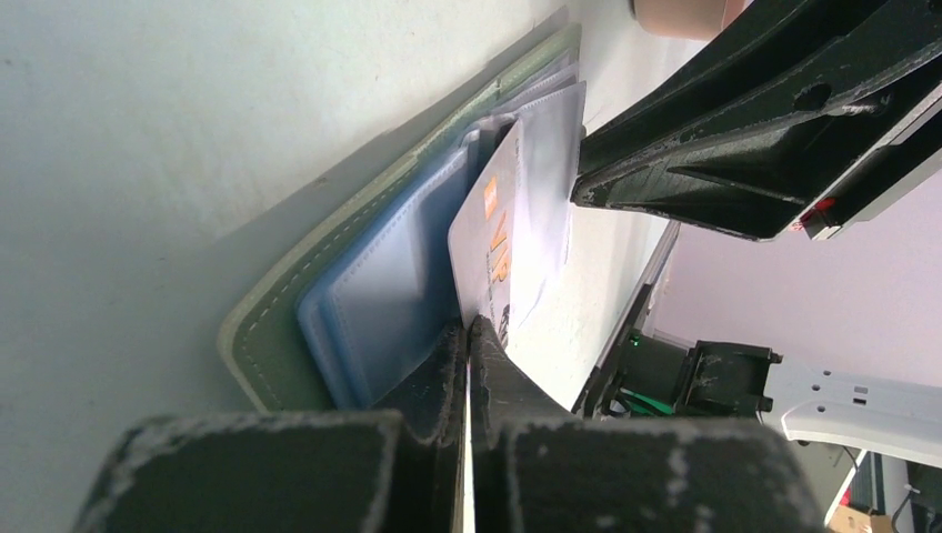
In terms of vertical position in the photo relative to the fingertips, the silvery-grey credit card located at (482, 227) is further up.
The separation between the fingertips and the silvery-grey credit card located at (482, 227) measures 3.4 centimeters.
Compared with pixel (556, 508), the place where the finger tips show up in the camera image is higher.
